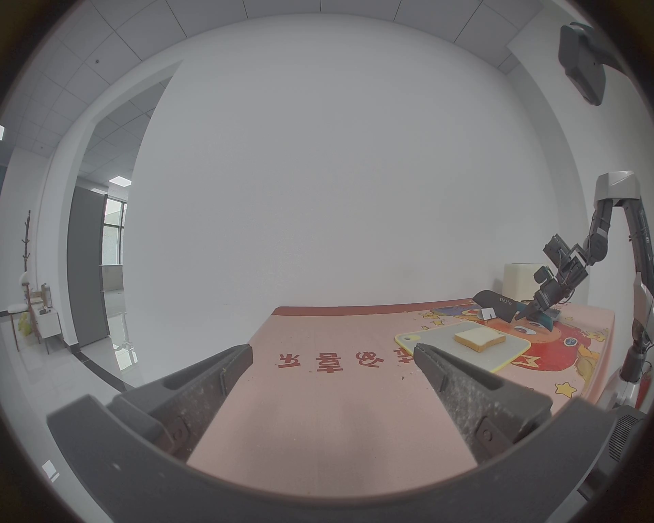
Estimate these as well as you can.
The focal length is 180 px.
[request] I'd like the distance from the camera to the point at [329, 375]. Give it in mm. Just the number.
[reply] 237
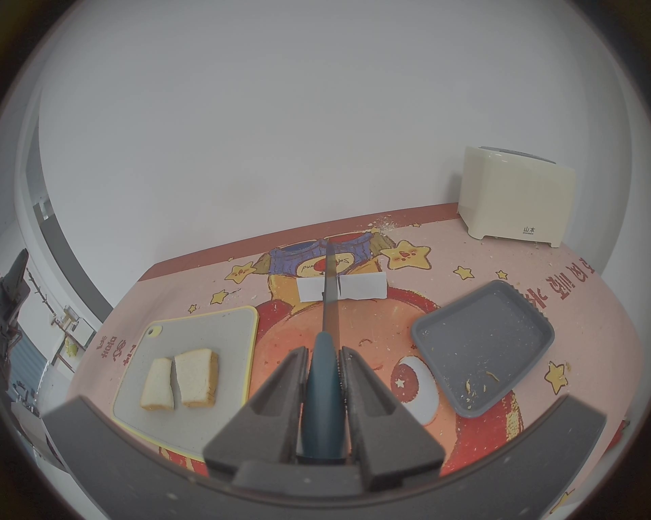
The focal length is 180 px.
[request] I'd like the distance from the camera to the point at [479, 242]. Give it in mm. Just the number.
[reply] 258
